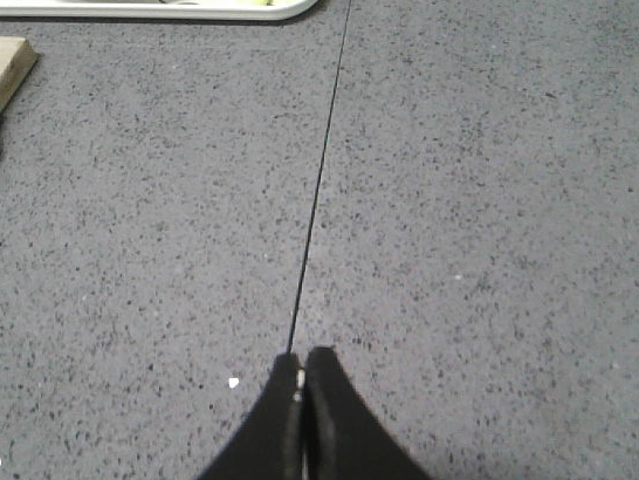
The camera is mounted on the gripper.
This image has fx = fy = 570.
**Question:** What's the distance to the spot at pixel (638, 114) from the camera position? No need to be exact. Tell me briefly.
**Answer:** Seen from the camera, the spot at pixel (638, 114) lies at a depth of 32 cm.

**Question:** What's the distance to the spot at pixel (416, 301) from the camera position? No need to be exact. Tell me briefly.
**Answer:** Seen from the camera, the spot at pixel (416, 301) lies at a depth of 27 cm.

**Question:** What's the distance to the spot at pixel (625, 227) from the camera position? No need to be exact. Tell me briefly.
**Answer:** Seen from the camera, the spot at pixel (625, 227) lies at a depth of 28 cm.

